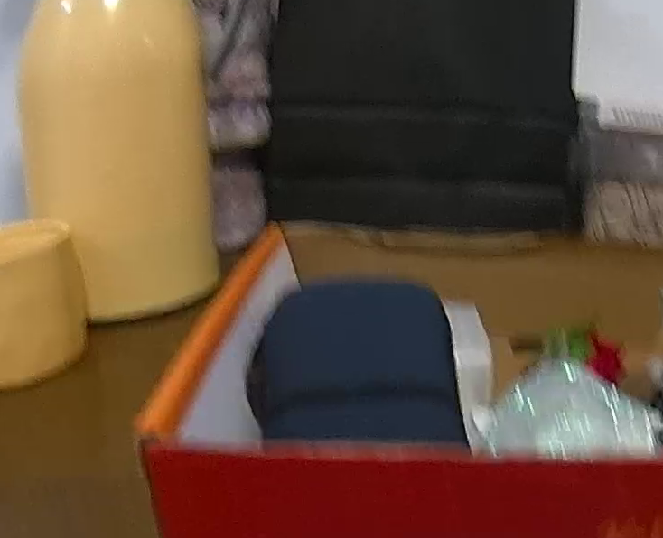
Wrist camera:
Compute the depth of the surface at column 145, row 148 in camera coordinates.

It's roughly 16.8 in from the lens.

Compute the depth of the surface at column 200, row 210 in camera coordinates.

It's roughly 18.7 in from the lens.

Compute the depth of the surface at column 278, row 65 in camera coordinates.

It's roughly 22.0 in from the lens.

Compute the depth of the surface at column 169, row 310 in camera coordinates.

It's roughly 18.0 in from the lens.

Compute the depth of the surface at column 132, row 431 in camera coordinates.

It's roughly 12.0 in from the lens.

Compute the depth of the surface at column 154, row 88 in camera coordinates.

It's roughly 16.6 in from the lens.

